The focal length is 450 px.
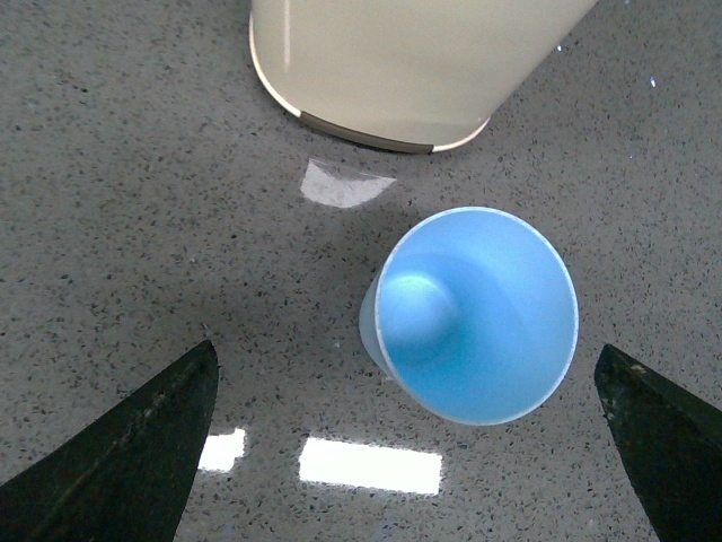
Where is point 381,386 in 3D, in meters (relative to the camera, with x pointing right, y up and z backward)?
(0.011, -0.056, -0.230)

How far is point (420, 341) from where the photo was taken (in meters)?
0.23

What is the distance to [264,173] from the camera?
0.771 ft

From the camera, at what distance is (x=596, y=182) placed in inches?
11.03

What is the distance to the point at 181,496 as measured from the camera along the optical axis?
3.42 inches

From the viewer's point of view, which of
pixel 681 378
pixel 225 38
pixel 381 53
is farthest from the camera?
pixel 681 378

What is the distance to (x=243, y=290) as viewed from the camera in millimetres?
223

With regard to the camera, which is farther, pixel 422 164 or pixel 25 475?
pixel 422 164

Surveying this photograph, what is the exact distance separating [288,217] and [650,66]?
0.28 meters

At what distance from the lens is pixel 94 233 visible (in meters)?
0.21

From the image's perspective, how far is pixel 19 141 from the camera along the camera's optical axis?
0.21 m

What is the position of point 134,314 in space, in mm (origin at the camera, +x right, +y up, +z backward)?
(-106, -17, -210)

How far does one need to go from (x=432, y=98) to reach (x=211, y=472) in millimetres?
195

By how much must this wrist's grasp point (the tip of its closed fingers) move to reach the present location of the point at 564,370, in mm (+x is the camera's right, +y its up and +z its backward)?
(64, -16, -62)

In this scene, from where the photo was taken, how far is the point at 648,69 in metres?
0.31

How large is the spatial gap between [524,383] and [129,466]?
14.3 cm

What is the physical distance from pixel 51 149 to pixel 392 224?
17.2 centimetres

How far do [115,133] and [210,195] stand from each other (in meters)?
0.06

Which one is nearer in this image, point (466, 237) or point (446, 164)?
point (466, 237)

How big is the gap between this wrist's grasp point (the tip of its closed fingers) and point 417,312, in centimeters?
13.5

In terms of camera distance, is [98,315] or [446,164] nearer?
[98,315]

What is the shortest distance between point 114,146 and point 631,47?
0.34 meters

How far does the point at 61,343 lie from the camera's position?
0.661ft

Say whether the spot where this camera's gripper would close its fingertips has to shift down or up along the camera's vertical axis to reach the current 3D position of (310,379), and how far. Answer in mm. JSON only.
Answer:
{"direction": "down", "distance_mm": 32}

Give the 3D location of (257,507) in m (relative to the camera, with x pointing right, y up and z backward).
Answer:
(-0.048, -0.107, -0.208)

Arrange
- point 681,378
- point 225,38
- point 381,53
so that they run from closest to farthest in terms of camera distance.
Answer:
point 381,53, point 225,38, point 681,378

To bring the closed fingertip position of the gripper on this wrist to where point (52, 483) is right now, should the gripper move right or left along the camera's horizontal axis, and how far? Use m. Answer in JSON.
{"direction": "left", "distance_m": 0.052}
